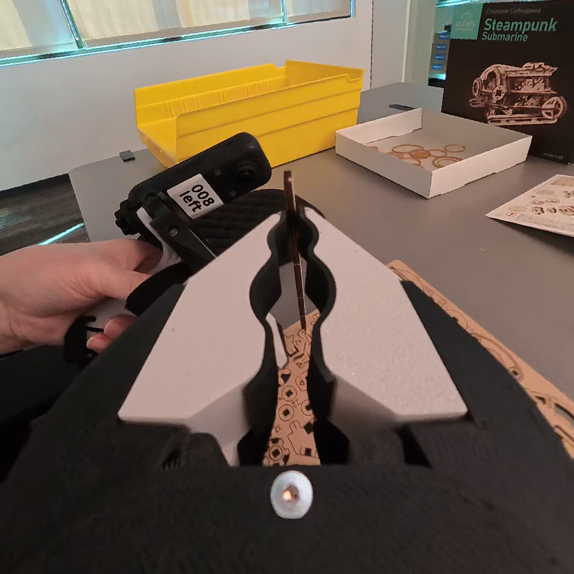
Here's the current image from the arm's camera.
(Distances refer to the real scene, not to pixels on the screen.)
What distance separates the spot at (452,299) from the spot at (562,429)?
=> Approximately 10.3cm
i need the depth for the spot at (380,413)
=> Approximately 6.8cm
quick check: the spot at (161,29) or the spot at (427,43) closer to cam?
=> The spot at (161,29)
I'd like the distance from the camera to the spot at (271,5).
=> Approximately 259.1cm
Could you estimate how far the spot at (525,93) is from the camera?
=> Approximately 40.8cm
